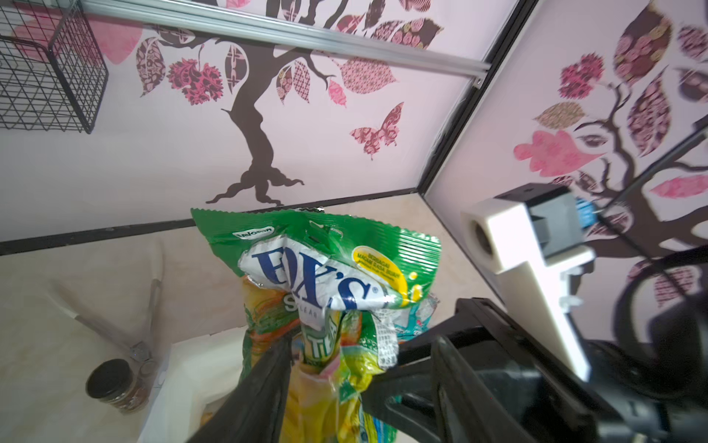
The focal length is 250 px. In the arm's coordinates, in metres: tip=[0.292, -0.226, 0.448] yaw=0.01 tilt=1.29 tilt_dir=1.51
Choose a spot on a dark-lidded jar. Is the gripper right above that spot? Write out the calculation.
Dark-lidded jar: at (114, 385)
Going straight down, the gripper lands at: (339, 378)
Error right in the picture ~ -0.227 m
Error up in the picture ~ 0.055 m (measured parallel to the ground, though from here the point appears below the landing spot)
Picture right, in the arm's axes = (cos(yaw), sin(yaw)) = (cos(0.01), sin(0.01)) = (1.000, 0.010)
Picture up, in the arm's axes = (-sin(yaw), cos(yaw)) = (-0.010, 1.000)
Move = error right * picture right + error up * picture up = -0.227 * (1.000, 0.010) + 0.055 * (-0.010, 1.000) = (-0.228, 0.053) m
Goal = tip + move = (0.292, -0.226) + (-0.228, 0.053) = (0.064, -0.173) m
Length of the move = sqrt((-0.228)**2 + 0.053**2) = 0.234 m
Lined up (within 0.02 m)? 0.234 >= 0.02, so no
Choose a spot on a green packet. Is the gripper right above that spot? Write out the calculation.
Green packet: at (347, 262)
Going straight down, the gripper lands at: (339, 378)
Error right in the picture ~ -0.007 m (measured parallel to the ground, though from here the point appears right of the landing spot)
Error up in the picture ~ 0.030 m
Picture right, in the arm's axes = (cos(yaw), sin(yaw)) = (cos(0.01), sin(0.01)) = (1.000, 0.010)
Picture up, in the arm's axes = (-sin(yaw), cos(yaw)) = (-0.010, 1.000)
Move = error right * picture right + error up * picture up = -0.007 * (1.000, 0.010) + 0.030 * (-0.010, 1.000) = (-0.007, 0.030) m
Goal = tip + move = (0.292, -0.226) + (-0.007, 0.030) = (0.285, -0.196) m
Length of the move = sqrt((-0.007)**2 + 0.030**2) = 0.031 m
Lined up (within 0.02 m)? 0.031 >= 0.02, so no
